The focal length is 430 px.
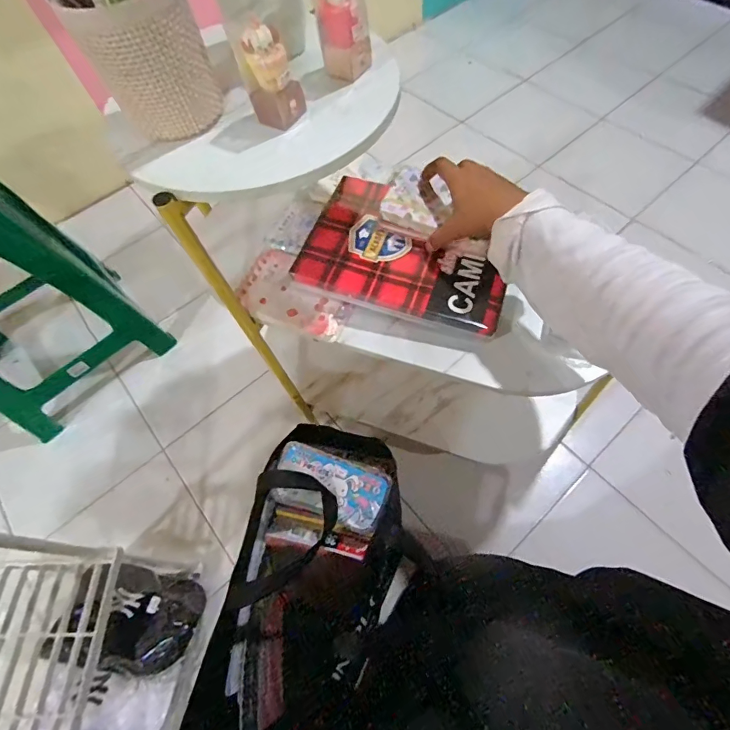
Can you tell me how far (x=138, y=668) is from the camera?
67.2 cm

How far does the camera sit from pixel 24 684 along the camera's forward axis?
536 millimetres

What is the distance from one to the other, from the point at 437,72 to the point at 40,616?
1.75 m

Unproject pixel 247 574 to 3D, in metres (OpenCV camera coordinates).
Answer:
(-0.155, 0.279, 0.608)

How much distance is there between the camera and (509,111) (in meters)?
1.43

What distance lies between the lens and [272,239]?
22.74 inches

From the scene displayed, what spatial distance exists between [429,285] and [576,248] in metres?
0.17

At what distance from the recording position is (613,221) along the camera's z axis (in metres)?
1.08

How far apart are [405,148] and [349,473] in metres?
1.26

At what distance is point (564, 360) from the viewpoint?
465 mm

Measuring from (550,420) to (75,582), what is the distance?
0.72m

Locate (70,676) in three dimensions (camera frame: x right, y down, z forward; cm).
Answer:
(-33.2, 35.2, 53.4)

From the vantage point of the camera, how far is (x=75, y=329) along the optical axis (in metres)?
1.12

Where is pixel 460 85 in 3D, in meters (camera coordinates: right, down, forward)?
(0.342, -0.993, 1.471)

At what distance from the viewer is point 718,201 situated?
1.05m

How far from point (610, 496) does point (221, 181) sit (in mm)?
798

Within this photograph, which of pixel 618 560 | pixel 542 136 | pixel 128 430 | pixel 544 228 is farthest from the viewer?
pixel 542 136

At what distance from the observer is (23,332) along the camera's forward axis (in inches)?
44.57

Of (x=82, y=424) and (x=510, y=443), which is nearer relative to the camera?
(x=510, y=443)

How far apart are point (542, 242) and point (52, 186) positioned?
144.8 centimetres

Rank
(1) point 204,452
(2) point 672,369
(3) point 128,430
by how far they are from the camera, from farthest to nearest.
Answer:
(3) point 128,430
(1) point 204,452
(2) point 672,369

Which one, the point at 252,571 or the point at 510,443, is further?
the point at 510,443

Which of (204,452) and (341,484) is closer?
(341,484)
